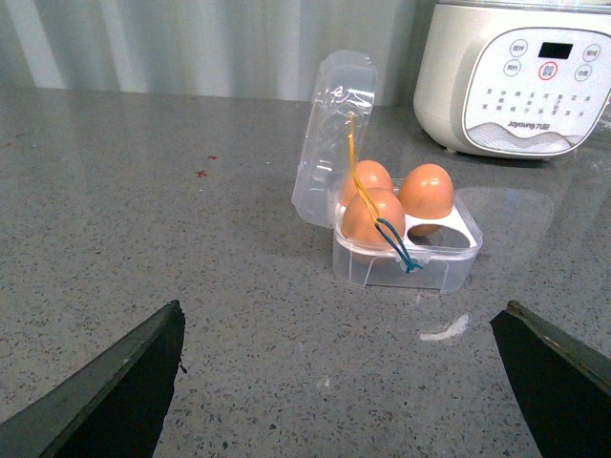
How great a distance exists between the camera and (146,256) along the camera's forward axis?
279mm

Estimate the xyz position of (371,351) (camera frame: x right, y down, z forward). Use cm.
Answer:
(3.8, 6.6, 21.4)

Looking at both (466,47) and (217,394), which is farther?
(466,47)

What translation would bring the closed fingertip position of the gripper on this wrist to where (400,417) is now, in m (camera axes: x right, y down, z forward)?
(0.037, 0.066, 0.080)

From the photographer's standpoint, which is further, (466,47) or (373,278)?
(466,47)

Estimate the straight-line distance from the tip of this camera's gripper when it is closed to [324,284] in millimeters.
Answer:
160

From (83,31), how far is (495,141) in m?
0.688

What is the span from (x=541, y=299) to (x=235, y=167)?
0.316 meters

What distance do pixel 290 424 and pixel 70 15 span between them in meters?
0.765

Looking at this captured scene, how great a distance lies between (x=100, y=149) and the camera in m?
0.456

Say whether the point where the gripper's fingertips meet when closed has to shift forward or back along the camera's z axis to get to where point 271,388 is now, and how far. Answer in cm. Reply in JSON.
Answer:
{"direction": "forward", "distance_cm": 9.0}

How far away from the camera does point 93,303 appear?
0.235 m

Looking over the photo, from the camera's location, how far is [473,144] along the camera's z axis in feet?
1.477

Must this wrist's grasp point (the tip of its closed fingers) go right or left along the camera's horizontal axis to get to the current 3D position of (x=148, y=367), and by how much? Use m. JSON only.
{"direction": "left", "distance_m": 0.042}

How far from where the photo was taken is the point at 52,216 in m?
0.321

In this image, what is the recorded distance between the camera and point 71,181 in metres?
0.377

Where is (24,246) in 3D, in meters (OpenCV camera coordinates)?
(-0.210, 0.009, 0.283)

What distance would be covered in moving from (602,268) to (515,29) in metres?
0.254

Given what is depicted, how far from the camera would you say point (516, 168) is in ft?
1.537

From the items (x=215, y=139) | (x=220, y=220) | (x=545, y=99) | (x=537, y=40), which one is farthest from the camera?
(x=215, y=139)

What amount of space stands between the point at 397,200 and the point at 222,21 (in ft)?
1.825

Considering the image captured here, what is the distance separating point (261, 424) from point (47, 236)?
233 millimetres

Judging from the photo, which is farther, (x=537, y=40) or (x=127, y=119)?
(x=127, y=119)

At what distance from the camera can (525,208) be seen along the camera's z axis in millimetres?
381

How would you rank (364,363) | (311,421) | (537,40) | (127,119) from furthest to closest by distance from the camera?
(127,119), (537,40), (364,363), (311,421)

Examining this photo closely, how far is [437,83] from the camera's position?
1.526ft

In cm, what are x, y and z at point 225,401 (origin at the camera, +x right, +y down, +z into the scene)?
(-3.9, 8.1, 18.5)
